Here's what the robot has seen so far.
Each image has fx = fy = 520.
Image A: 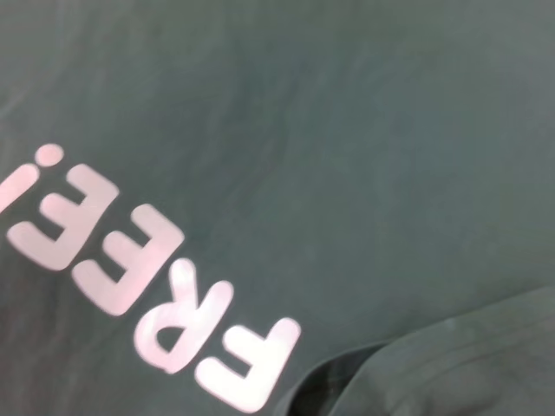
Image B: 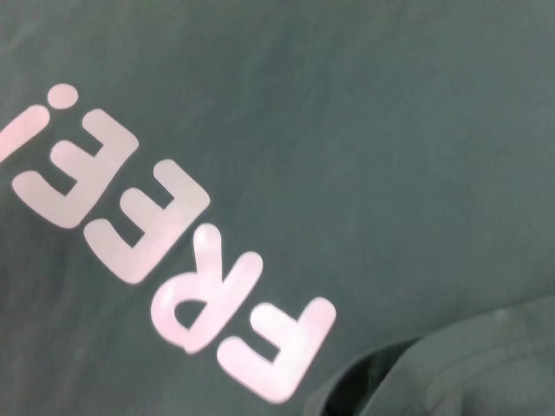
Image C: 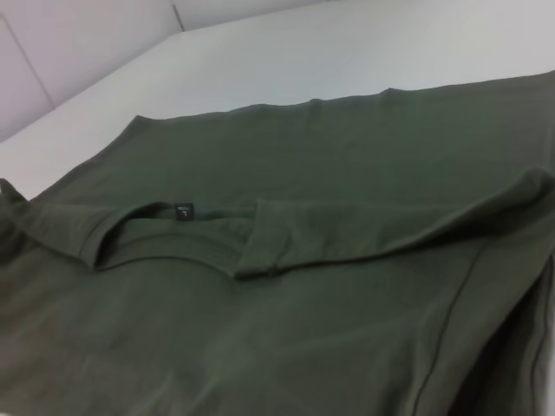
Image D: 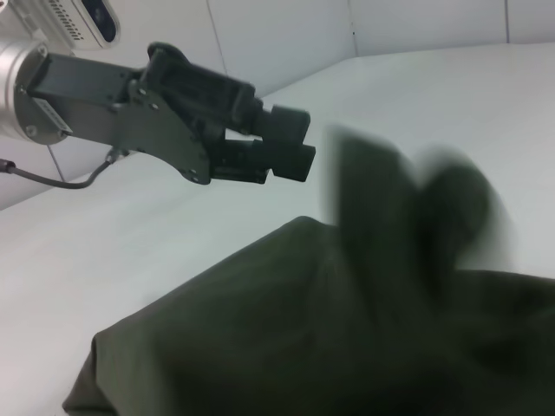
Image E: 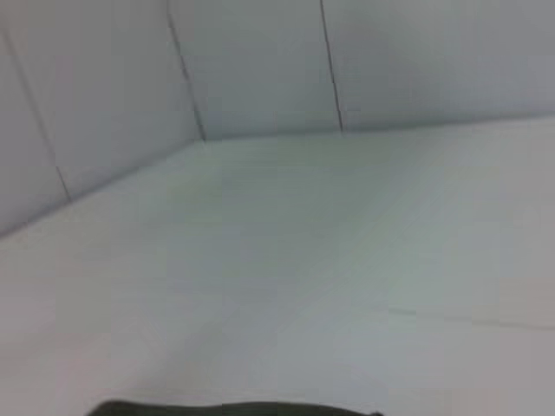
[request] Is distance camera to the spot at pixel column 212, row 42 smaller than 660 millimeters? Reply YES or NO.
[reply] NO
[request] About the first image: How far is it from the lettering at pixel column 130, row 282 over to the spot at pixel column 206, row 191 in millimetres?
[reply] 62 millimeters
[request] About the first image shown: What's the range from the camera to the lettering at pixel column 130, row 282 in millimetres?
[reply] 266 millimeters
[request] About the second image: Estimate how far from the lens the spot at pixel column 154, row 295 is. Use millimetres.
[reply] 232 millimeters
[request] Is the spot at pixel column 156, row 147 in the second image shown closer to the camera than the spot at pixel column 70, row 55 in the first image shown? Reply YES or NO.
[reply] YES
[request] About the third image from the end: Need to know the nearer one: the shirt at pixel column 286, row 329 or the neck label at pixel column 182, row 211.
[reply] The shirt
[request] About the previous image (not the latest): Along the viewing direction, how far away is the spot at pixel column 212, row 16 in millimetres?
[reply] 1032 millimeters
